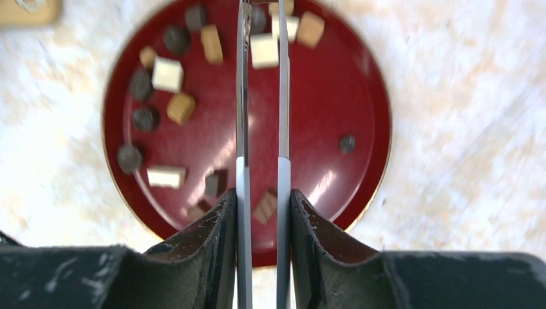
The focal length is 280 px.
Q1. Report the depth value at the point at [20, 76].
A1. 31.1 cm

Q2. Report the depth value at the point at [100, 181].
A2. 32.5 cm

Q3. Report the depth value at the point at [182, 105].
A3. 28.3 cm

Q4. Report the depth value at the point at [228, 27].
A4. 29.6 cm

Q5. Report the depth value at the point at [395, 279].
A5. 3.2 cm

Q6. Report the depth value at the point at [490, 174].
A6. 31.7 cm

